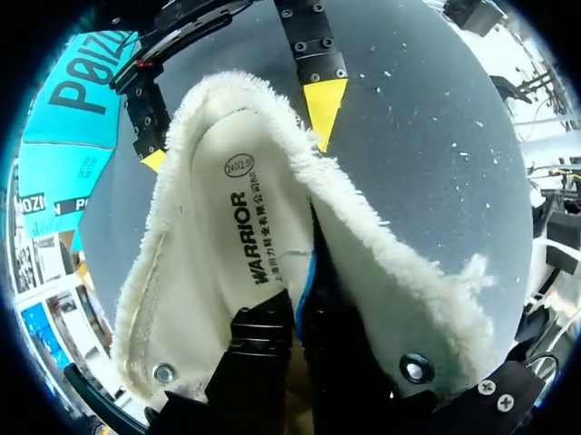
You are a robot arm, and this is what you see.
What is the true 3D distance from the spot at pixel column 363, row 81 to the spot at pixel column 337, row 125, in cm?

approx. 4.0 centimetres

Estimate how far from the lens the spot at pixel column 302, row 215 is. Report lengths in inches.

approx. 3.8 inches

